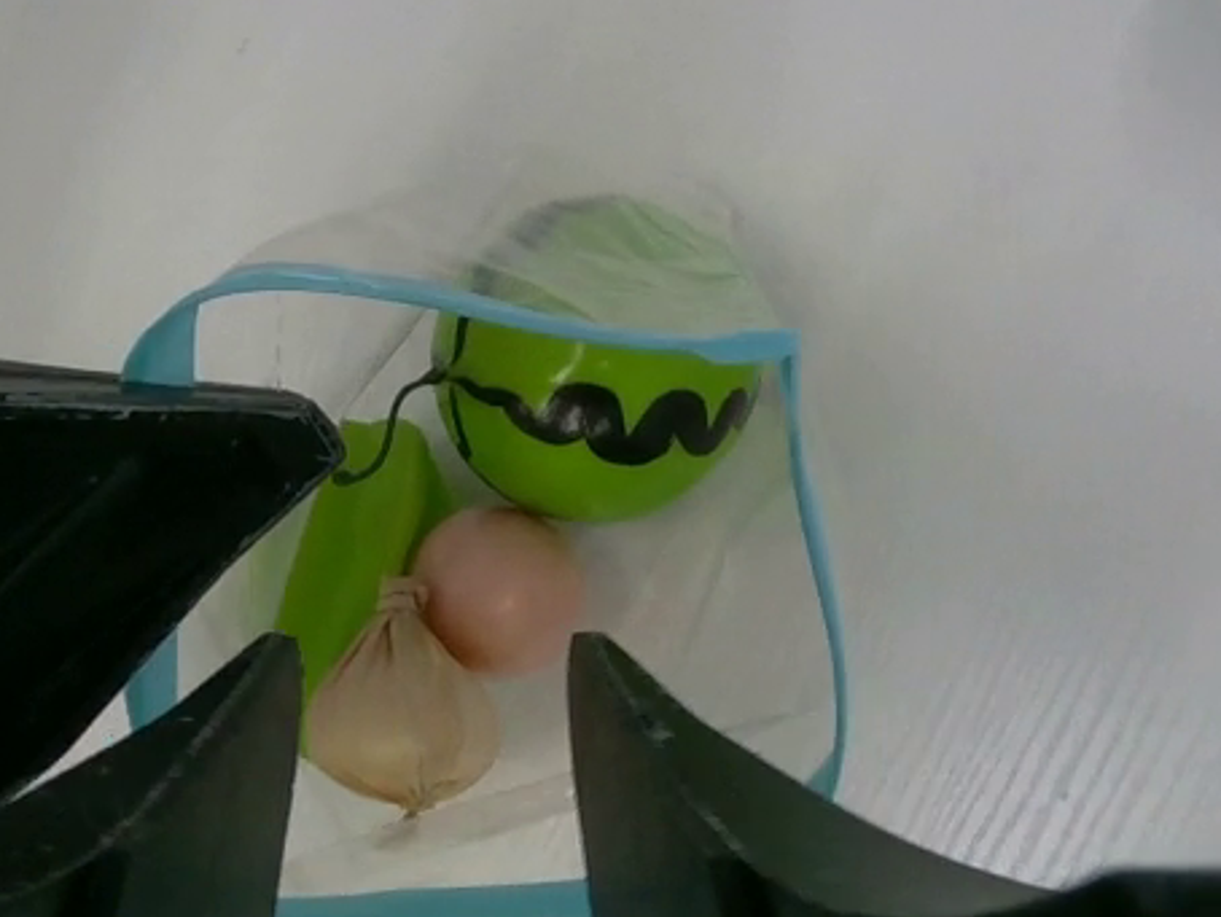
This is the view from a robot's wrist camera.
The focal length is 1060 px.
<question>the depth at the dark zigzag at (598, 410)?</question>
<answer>24.2 centimetres</answer>
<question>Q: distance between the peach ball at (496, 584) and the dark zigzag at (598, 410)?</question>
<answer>5.0 centimetres</answer>
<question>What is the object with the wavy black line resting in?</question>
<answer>It is in a clear bag with blue edging.</answer>
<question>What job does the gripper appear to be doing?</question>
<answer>Packing or unpacking a bag of toy produce</answer>
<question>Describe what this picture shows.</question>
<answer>A gripper is positioned over an open see-through bag with blue trim that holds toy-like produce, including a round green item with black markings, a long green item and an onion-shaped item, along with a pinkish round object, all on a pale surface.</answer>
